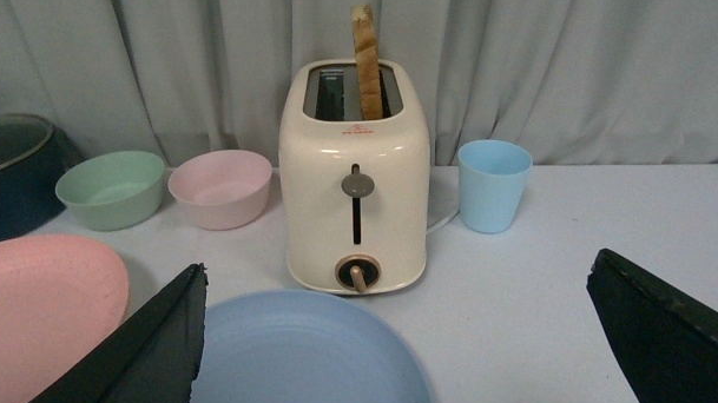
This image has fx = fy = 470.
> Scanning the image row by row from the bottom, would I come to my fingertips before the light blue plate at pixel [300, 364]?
no
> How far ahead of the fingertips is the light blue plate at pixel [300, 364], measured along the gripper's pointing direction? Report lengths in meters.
0.166
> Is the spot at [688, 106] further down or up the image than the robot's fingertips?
up
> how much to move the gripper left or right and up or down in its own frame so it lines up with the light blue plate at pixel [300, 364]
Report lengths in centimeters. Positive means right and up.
-4.2, -25.8
